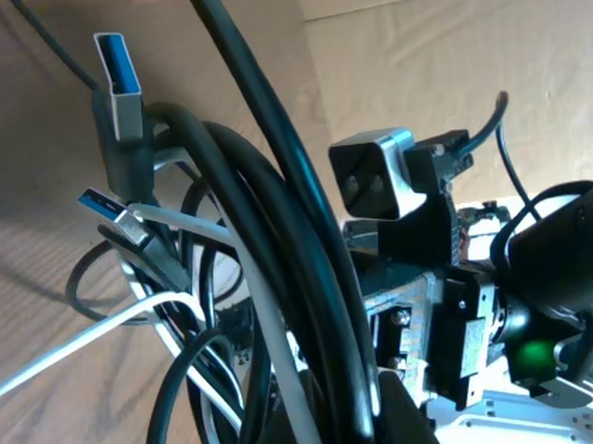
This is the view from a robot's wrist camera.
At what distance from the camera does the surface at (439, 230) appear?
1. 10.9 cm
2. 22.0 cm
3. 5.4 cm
2
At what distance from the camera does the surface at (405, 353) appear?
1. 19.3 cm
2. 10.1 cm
1
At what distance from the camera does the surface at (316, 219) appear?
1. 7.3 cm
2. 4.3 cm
1
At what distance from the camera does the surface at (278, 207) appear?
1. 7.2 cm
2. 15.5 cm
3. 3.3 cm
1
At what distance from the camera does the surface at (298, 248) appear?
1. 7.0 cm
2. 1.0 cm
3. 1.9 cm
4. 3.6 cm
1
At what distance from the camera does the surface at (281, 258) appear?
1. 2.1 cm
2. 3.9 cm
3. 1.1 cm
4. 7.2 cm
4
